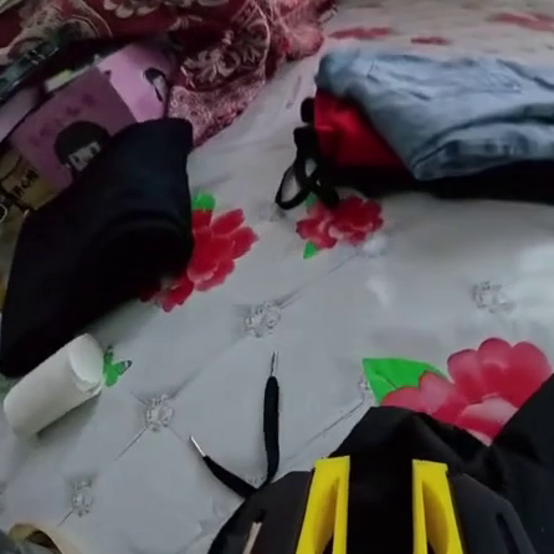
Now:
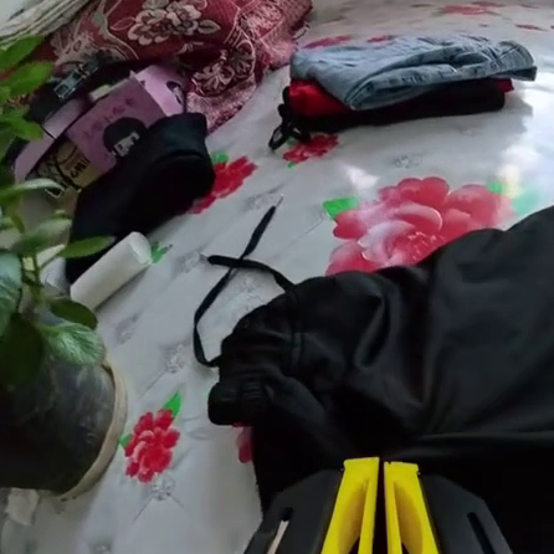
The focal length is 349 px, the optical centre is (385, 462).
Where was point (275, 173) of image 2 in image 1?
[284, 260]
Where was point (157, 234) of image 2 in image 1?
[109, 330]
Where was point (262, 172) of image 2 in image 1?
[265, 250]
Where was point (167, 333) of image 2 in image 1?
[140, 533]
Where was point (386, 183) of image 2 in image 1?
[463, 340]
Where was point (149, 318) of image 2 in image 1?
[111, 494]
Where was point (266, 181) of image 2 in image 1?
[271, 277]
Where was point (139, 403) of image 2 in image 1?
out of view
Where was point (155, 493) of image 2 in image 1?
out of view
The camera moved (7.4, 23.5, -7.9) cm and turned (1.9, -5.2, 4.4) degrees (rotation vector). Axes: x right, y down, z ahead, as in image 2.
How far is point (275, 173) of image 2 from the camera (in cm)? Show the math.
Same point in image 1: (284, 260)
Lens distortion: too large to triangulate
Depth by eye: about 37.3 cm
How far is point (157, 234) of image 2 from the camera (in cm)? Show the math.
Same point in image 1: (109, 330)
Lens distortion: too large to triangulate
Depth by eye: about 39.5 cm
